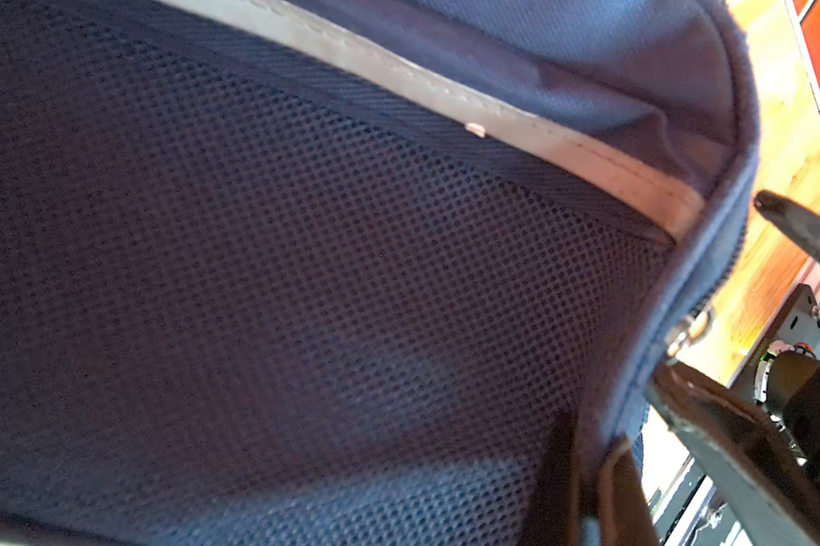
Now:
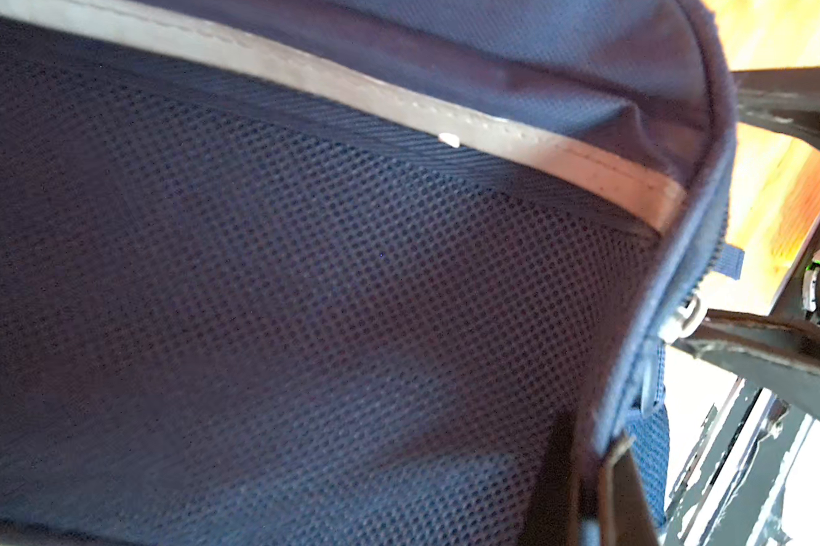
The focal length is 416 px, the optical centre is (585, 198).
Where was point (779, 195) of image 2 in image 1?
[744, 283]
